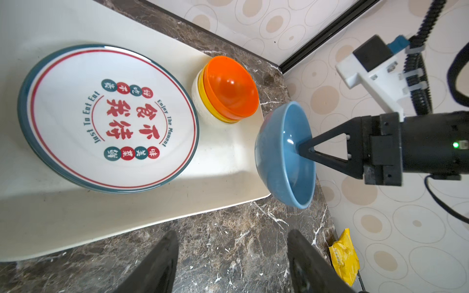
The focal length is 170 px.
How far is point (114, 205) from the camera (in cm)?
21.4
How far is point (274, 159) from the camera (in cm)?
15.9
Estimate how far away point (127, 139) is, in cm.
22.9
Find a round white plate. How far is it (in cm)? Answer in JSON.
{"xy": [108, 116], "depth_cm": 22.3}
